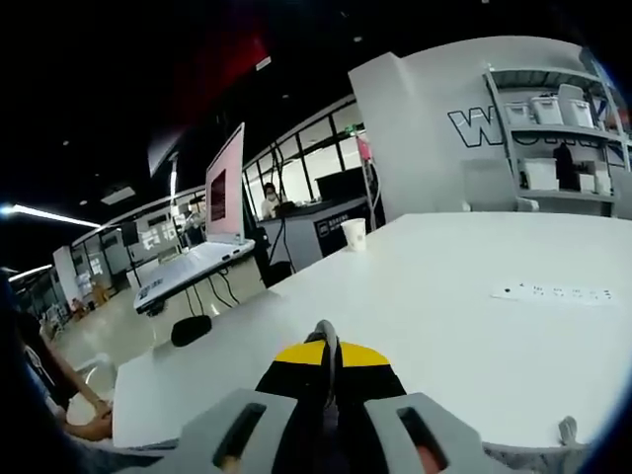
What's the range from the camera to the white paper cup at (354, 234)?
a) 588 millimetres
b) 1878 millimetres
c) 329 millimetres
d) 1051 millimetres
Answer:
a
Depth to the spot at pixel (470, 399), please.
a) 115 millimetres
b) 54 millimetres
c) 25 millimetres
d) 245 millimetres
Answer:
a
Depth estimate for the spot at pixel (359, 322), please.
a) 285 millimetres
b) 117 millimetres
c) 446 millimetres
d) 183 millimetres
Answer:
a
How far is the spot at pixel (377, 174) from where the picture was taken?
a) 4638 millimetres
b) 2468 millimetres
c) 8716 millimetres
d) 16377 millimetres
Answer:
b
How long would a straight line from the white paper cup at (354, 234) to the spot at pixel (377, 174) be?
a) 4694 millimetres
b) 986 millimetres
c) 10239 millimetres
d) 2151 millimetres
Answer:
d
